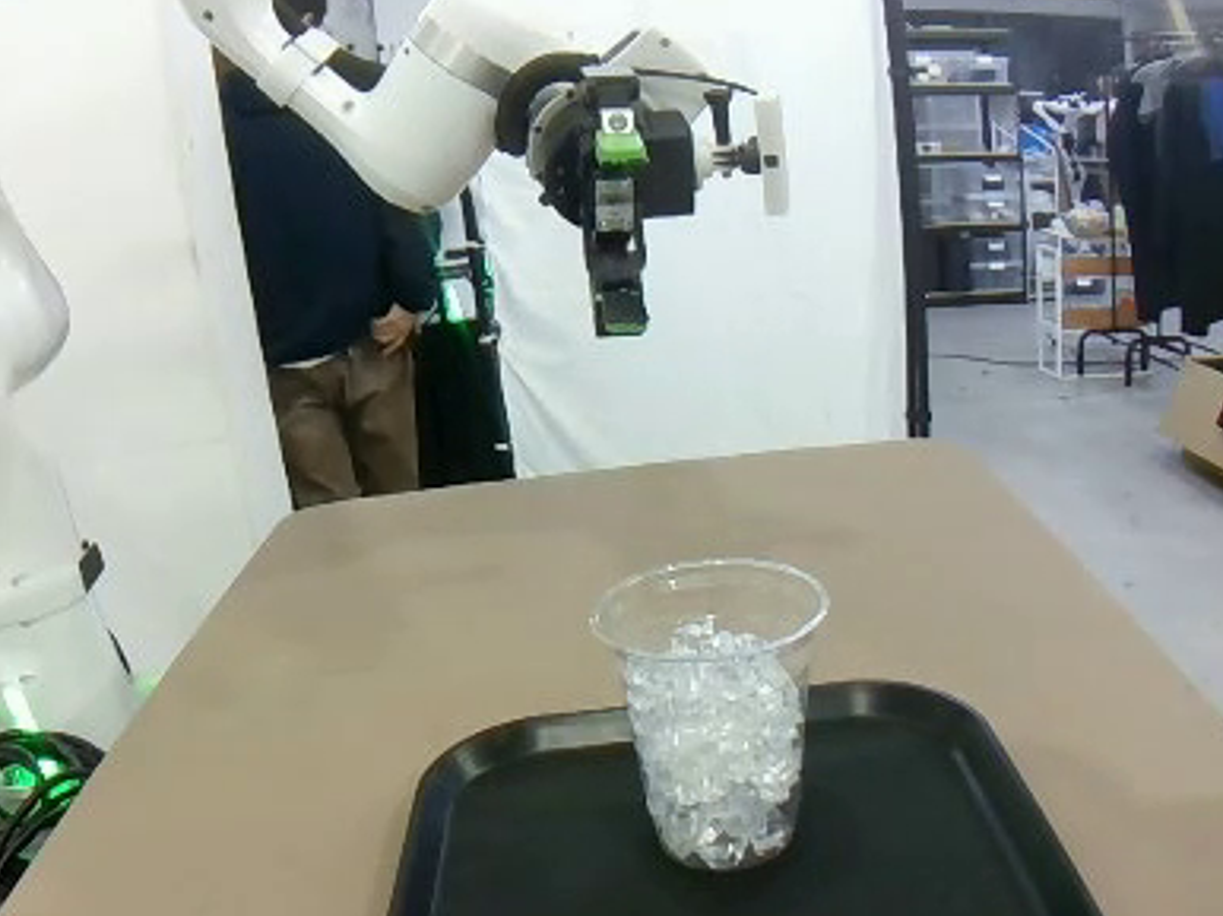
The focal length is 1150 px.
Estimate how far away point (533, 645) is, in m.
0.661
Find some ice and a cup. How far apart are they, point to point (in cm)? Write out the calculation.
Ice: at (714, 708), depth ≈ 40.3 cm
Cup: at (714, 635), depth ≈ 43.7 cm
Difference across the image ≈ 2.6 cm
Depth difference = 43.7 − 40.3 = 3.4 cm
Straight-line distance = √(difference across the image² + depth difference²) = √(2.6² + 3.4²) = 4.3 cm
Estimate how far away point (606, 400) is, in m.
2.579
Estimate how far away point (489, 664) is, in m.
0.645
